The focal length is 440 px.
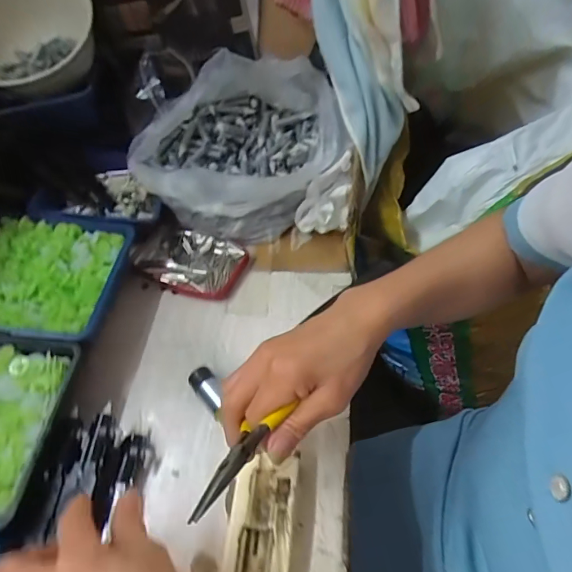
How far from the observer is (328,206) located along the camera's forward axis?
1.554 feet

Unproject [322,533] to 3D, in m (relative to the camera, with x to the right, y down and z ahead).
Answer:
(0.027, 0.179, 0.316)

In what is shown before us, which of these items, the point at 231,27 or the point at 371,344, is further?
the point at 231,27

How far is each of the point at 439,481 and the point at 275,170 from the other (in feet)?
1.272

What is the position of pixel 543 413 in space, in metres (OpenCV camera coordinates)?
(0.140, 0.069, 0.236)

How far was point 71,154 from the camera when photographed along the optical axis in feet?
1.769

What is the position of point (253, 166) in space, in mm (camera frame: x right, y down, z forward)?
(-40, -148, 540)

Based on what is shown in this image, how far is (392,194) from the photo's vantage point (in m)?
0.517

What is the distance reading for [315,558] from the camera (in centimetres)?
30.7

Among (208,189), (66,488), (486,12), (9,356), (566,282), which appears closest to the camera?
(566,282)

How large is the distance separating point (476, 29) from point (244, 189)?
0.461m

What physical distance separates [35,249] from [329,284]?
0.992 feet

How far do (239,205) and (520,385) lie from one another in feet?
1.030

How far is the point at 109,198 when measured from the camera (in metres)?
0.509

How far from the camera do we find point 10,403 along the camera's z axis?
0.343 meters

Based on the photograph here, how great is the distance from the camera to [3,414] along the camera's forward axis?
338 mm

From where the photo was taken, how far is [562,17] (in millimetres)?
549

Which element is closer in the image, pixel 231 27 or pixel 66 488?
pixel 66 488

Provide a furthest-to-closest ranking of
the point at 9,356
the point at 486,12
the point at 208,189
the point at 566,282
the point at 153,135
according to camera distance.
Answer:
the point at 486,12
the point at 153,135
the point at 208,189
the point at 9,356
the point at 566,282

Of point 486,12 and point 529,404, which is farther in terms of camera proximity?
point 486,12

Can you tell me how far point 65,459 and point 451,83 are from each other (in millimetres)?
720

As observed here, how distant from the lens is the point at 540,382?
0.789ft

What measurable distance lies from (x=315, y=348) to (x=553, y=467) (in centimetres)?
13.9
